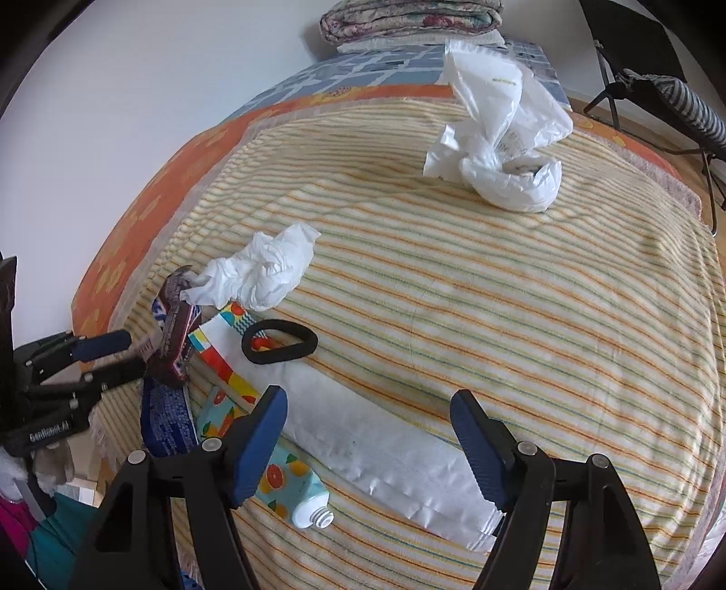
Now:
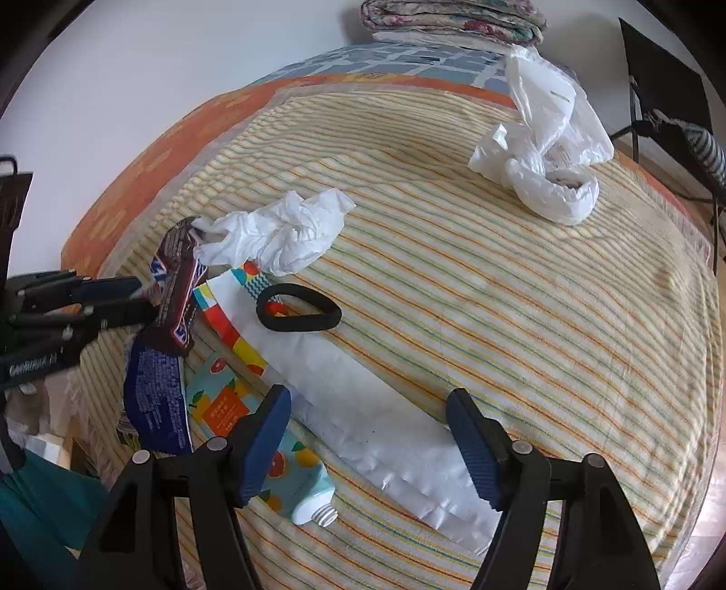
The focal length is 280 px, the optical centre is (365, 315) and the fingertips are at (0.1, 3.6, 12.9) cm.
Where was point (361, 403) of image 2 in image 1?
[341, 418]
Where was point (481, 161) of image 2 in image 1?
[435, 166]
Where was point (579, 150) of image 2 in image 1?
[533, 133]
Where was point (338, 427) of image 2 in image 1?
[324, 442]
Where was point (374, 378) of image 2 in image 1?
[352, 395]
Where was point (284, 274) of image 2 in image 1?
[264, 309]
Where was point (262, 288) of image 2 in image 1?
[247, 326]
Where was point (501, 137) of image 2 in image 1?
[449, 138]
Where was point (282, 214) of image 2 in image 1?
[251, 255]
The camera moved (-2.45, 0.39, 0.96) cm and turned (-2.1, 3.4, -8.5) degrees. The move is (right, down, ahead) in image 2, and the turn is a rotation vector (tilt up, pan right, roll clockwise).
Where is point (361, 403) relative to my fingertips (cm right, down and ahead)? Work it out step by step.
In image 1: (341, 418)
Lens distortion: small
With the camera's turn undone = (341, 418) rotated by (2.1, -3.4, 8.5) degrees = (310, 401)
Parallax in x = 310 - 361 = -51 px
Pixels from centre = 310 - 365 = -55 px
Depth = (focal length × move right - pixels from centre × move ahead) / parallax = (280 × (-2.45) - (-55) × 0.96) / (-51) = (-686 - (-52.8)) / (-51) = -633.2 / (-51) = 12.4 cm
Right of the camera = (x - centre x) × depth / focal length = (361 - 365) × 12.4 / 280 = -0.2 cm
Down from the camera = (y - centre y) × depth / focal length = (403 - 315) × 12.4 / 280 = 3.9 cm
Offset = (right, down, depth) - fingertips = (-0.2, 3.9, 12.4) - (0.1, 3.6, 12.9) = (-0.3, 0.3, -0.5) cm
Is that point where the fingertips would close? yes
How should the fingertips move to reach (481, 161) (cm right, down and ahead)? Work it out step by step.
In image 1: (435, 166)
Lens distortion: too large to triangulate
Estimated depth ≈ 15.0 cm
Right of the camera ≈ 7.5 cm
Down from the camera ≈ -10.0 cm
Offset = (right, down, depth) - fingertips = (7.5, -10.0, 15.0) - (0.1, 3.6, 12.9) = (7.4, -13.6, 2.1) cm
Is that point where the fingertips would close? no
